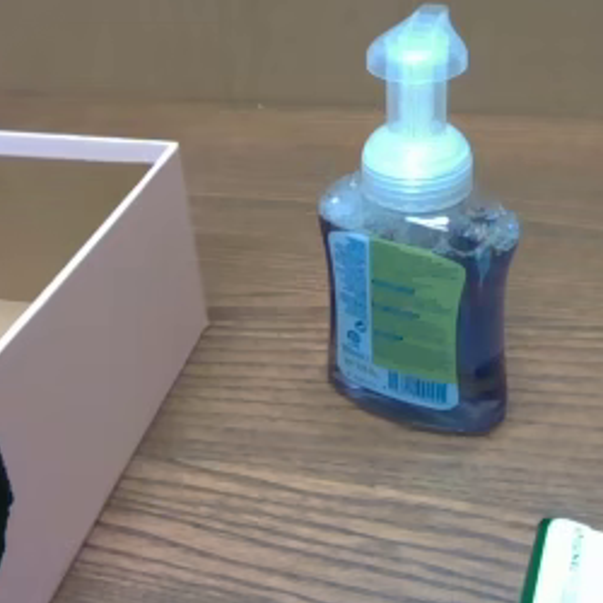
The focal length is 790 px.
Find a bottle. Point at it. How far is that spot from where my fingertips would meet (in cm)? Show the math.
Where the fingertips would meet: at (365, 483), depth ≈ 9.5 cm
Bottle: at (418, 235), depth ≈ 29.2 cm
Ahead = object depth - fingertip depth = 29.2 - 9.5 = 19.7 cm
Right of the fingertips ≈ 1.9 cm
Down from the fingertips ≈ -2.0 cm
Distance = √(ahead² + right² + down²) = √(19.7² + 1.9² + (-2.0)²) = 19.9 cm
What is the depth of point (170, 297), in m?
0.35
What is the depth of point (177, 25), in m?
0.64
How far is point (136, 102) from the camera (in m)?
0.67
